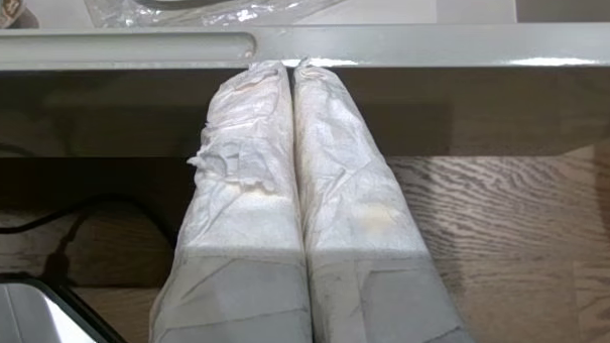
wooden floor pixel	x=592, y=242
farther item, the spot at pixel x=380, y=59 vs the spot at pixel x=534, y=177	spot at pixel x=534, y=177
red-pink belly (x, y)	No red-pink belly in view
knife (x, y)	No knife visible
